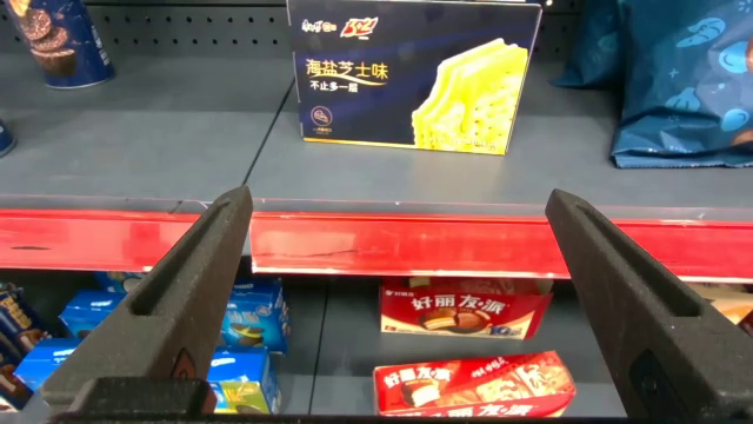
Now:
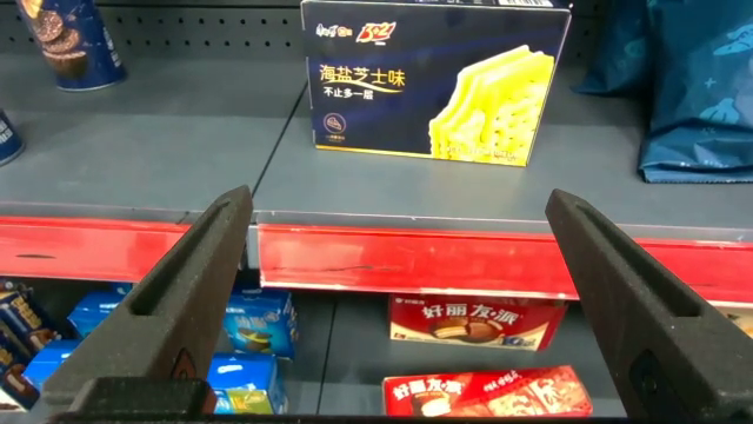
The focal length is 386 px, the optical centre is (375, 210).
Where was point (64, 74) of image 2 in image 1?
[52, 72]
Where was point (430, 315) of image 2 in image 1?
[419, 306]
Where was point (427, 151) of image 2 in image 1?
[411, 141]
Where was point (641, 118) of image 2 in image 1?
[614, 109]
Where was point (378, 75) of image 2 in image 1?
[362, 69]
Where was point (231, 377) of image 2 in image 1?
[224, 370]
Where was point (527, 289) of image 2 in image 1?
[507, 269]
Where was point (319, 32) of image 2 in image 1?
[305, 27]
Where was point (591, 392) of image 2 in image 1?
[575, 376]
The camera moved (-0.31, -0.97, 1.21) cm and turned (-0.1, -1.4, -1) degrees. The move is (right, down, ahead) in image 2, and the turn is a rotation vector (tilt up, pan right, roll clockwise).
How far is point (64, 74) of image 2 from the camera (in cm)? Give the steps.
In image 1: (52, 72)
Lens distortion: small
Without the rotation = (52, 72) rotated by (0.1, 1.4, 1) degrees = (70, 69)
Disparity in x = 70 - 64 = 6 px, too small to triangulate
Depth ≈ 38.8 cm
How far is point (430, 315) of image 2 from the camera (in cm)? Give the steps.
In image 1: (419, 306)
Lens distortion: small
Without the rotation = (419, 306) rotated by (0.1, 1.4, 1) degrees = (427, 306)
Disparity in y = 306 - 315 = -9 px, too small to triangulate
Depth ≈ 60.1 cm
